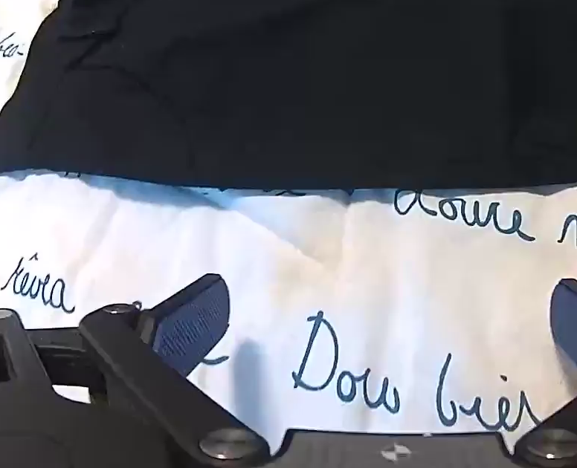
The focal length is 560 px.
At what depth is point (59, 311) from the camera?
200 mm

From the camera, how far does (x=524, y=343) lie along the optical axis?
0.508 feet

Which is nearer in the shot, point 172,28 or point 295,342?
point 295,342

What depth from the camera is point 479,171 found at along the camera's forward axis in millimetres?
187

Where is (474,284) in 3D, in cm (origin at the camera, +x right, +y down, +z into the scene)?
(5.8, 1.7, 16.9)

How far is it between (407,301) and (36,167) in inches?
7.10

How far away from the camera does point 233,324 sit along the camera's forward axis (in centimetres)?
18.4

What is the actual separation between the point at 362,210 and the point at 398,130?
0.035 m

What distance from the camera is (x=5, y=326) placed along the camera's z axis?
96 mm

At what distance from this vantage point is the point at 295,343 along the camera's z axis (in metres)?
0.175

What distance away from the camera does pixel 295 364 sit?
171 mm

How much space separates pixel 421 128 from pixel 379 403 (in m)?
0.103

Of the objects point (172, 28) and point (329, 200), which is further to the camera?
point (172, 28)

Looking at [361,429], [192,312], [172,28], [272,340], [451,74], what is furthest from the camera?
[172,28]

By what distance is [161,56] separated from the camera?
260 millimetres

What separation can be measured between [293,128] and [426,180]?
0.190 ft

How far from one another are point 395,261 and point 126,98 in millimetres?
150

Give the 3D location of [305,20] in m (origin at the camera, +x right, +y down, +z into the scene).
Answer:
(0.006, -0.100, 0.249)

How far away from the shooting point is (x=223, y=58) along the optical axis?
0.814 feet

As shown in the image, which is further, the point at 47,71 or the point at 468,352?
the point at 47,71

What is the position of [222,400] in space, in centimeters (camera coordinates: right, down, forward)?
(-2.2, 5.3, 17.0)

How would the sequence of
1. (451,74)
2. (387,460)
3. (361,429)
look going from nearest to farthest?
(387,460) → (361,429) → (451,74)

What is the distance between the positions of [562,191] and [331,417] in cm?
11.0
